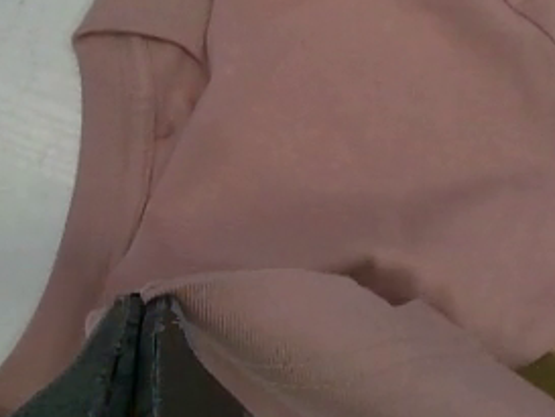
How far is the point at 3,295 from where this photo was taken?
28.2 cm

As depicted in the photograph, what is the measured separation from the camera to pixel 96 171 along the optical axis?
11.13 inches

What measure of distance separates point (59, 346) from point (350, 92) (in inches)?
5.48

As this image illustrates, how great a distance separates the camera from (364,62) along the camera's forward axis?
0.965 ft

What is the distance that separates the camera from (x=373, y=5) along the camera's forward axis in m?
0.295

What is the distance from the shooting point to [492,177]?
0.295 metres

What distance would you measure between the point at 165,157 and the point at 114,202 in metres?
0.025

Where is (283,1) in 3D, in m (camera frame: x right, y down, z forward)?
(0.002, -0.077, 0.293)

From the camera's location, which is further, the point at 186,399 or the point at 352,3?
the point at 352,3

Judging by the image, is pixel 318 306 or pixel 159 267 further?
pixel 159 267

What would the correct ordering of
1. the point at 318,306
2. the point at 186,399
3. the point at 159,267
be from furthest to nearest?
the point at 159,267, the point at 318,306, the point at 186,399

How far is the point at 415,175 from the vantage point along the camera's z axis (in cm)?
29.3

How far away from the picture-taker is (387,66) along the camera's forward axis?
0.295 metres

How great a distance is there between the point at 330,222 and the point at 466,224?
4.9 cm

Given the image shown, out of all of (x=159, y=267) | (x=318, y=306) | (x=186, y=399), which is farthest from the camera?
(x=159, y=267)

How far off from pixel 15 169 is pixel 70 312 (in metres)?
0.056

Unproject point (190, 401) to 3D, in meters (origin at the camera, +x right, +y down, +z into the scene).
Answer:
(-0.011, 0.023, 0.095)

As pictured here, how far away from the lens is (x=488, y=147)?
295 mm

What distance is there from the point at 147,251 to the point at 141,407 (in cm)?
18.8

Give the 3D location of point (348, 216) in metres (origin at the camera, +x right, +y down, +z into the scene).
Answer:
(0.025, 0.003, 0.287)

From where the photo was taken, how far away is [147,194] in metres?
0.285

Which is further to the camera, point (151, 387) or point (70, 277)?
point (70, 277)

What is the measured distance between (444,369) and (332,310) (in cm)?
4.0
